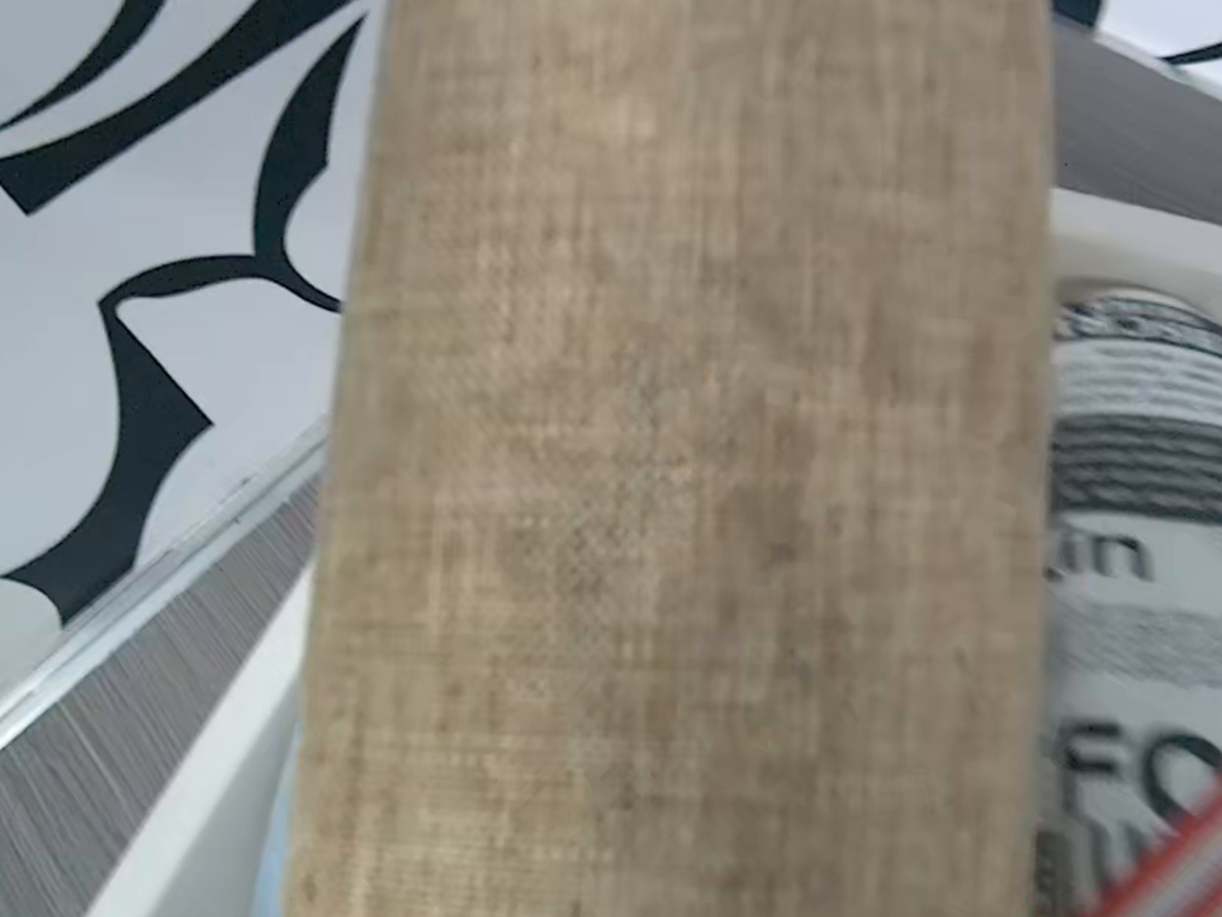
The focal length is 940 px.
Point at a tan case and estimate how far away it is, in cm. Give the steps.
Pixel: (667, 446)
Edge pixels: (326, 481), (1043, 525)
Size in pixels = √((1043 − 326)² + (525 − 481)²) = 718 px
Physical size ≈ 5.4 cm
Depth = focal length × physical size / size in pixels = 940 × 5.4 / 718 = 7.1 cm
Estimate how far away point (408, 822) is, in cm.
6.5
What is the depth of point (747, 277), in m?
0.066
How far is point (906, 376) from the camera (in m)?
0.067
